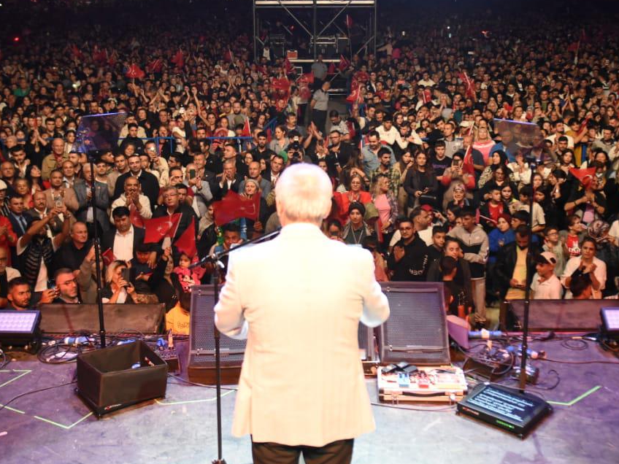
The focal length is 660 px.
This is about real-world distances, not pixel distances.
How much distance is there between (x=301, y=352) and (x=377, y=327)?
88.3 inches

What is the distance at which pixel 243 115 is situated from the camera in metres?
9.26

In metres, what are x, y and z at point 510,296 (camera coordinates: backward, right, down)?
(-4.97, 1.50, 0.47)

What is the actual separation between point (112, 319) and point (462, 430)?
2.30 metres

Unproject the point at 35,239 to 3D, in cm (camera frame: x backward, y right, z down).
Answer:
(-517, -212, 5)

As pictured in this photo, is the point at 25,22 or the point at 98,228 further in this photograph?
the point at 25,22

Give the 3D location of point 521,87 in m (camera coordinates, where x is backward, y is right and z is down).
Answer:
(-11.60, 3.82, -2.60)

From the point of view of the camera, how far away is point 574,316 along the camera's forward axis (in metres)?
4.32

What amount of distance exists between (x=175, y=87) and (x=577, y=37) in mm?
13757

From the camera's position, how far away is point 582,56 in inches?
632

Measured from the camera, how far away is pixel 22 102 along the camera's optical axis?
1061 centimetres

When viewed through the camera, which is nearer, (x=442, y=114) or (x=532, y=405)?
(x=532, y=405)

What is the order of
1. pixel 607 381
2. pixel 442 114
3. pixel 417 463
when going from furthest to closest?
pixel 442 114, pixel 607 381, pixel 417 463

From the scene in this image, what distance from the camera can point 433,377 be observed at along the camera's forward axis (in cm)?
363

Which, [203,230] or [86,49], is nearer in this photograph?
[203,230]

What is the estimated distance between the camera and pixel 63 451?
126 inches

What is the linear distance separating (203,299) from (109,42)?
18.2 m

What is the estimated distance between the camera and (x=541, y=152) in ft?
12.1

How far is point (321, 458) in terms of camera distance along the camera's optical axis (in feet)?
6.48

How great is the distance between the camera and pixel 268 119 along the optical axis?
9980 mm

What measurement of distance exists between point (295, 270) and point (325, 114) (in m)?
9.75

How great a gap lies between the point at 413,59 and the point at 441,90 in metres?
5.33

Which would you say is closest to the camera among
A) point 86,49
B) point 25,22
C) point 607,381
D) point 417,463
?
point 417,463
